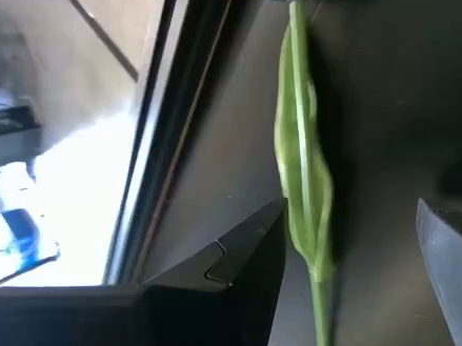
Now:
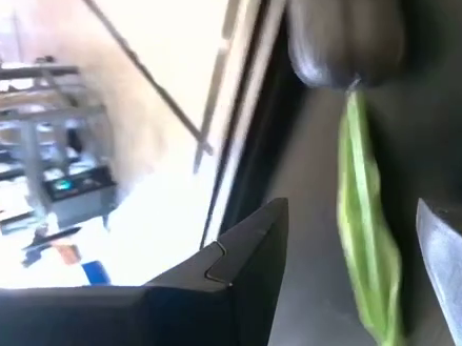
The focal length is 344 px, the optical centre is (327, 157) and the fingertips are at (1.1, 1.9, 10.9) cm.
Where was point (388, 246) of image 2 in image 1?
[321, 168]
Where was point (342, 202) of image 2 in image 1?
[279, 125]
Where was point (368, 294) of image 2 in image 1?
[301, 221]
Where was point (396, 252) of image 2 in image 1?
[328, 176]
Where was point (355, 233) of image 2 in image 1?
[290, 160]
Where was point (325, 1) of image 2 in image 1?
out of view
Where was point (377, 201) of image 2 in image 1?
[313, 124]
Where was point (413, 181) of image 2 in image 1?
[354, 115]
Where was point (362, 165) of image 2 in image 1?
[299, 84]
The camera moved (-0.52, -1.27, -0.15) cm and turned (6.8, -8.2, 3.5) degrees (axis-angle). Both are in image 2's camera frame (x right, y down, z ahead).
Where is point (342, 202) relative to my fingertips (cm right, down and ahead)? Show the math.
Same point in image 1: (279, 125)
Lens distortion: small
With the camera's turn undone = (279, 125) rotated by (-6.8, 8.2, -3.5) degrees = (328, 168)
Parallax in y = 168 − 202 = -34 px
Pixels from centre = 168 − 157 = 11 px
Depth = (focal length × move down − pixels from centre × move ahead) / parallax = (344 × (-1.27) − 11 × (-0.15)) / (-34) = (-436.88 − (-1.65)) / (-34) = -435.23 / (-34) = 12.8 cm
Right of the camera = (x − centre x) × depth / focal length = (342 − 327) × 12.8 / 344 = 0.6 cm
Down from the camera = (y − centre y) × depth / focal length = (202 − 157) × 12.8 / 344 = 1.7 cm
Offset = (right, down, depth) − fingertips = (0.6, 1.7, 12.8) − (1.1, 1.9, 10.9) = (-0.5, -0.2, 1.9) cm
Would closing now pinch that exact spot? no
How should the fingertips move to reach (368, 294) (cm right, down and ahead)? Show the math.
Same point in image 1: (301, 221)
Lens distortion: small
With the camera's turn undone = (301, 221) rotated by (-6.8, 8.2, -3.5) degrees = (356, 264)
Parallax in y = 264 − 294 = -30 px
Pixels from centre = 264 − 157 = 107 px
Depth = (focal length × move down − pixels from centre × move ahead) / parallax = (344 × (-1.27) − 107 × (-0.15)) / (-30) = (-436.88 − (-16.05)) / (-30) = -420.83 / (-30) = 14.0 cm
Right of the camera = (x − centre x) × depth / focal length = (368 − 327) × 14.0 / 344 = 1.7 cm
Down from the camera = (y − centre y) × depth / focal length = (294 − 157) × 14.0 / 344 = 5.6 cm
Offset = (right, down, depth) − fingertips = (1.7, 5.6, 14.0) − (1.1, 1.9, 10.9) = (0.6, 3.7, 3.1) cm
Would closing now pinch that exact spot? no
